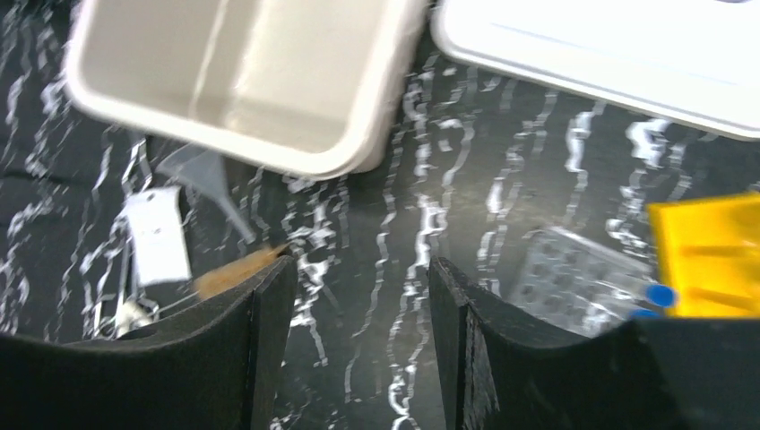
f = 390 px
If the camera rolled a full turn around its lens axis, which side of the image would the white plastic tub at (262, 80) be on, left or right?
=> Left.
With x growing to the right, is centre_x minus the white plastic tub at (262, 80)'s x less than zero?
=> No.
